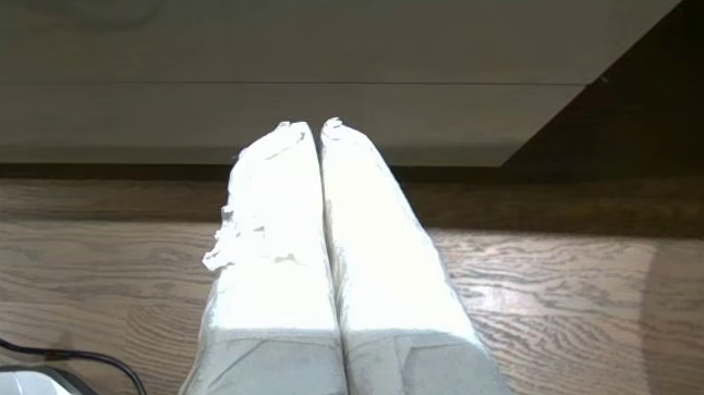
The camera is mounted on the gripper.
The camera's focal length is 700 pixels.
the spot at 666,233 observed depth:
94 cm
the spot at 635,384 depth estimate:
89 cm
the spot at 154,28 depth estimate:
47 cm
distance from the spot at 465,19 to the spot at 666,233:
59 cm
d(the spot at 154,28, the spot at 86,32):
5 cm
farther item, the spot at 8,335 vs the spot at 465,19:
the spot at 8,335
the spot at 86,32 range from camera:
47 cm
